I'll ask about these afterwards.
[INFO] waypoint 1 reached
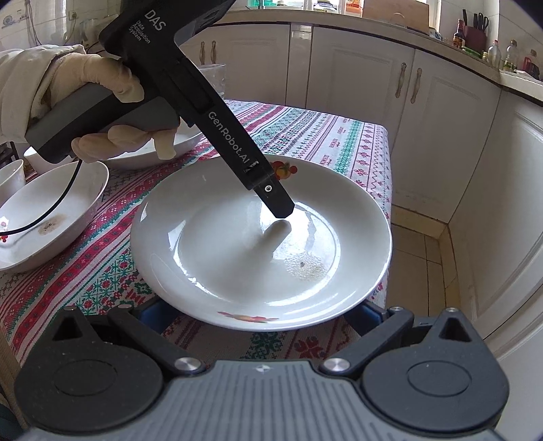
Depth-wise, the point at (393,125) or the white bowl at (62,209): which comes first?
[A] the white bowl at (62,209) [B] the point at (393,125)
A
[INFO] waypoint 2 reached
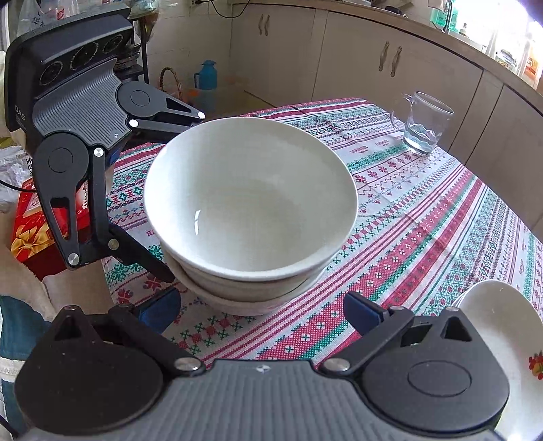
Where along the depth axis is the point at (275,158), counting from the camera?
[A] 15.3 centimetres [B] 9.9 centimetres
A
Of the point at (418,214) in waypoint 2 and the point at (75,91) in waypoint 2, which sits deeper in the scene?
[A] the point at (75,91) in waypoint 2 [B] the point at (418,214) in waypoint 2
B
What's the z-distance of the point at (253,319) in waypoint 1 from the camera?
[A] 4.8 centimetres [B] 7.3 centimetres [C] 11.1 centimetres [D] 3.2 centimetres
C
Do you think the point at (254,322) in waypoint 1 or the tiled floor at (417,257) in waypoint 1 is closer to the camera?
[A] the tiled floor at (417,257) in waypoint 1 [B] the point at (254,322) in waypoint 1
B
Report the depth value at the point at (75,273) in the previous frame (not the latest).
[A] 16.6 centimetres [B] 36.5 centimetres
A
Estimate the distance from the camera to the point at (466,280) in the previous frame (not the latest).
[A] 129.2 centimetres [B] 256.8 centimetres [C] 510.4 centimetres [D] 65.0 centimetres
D
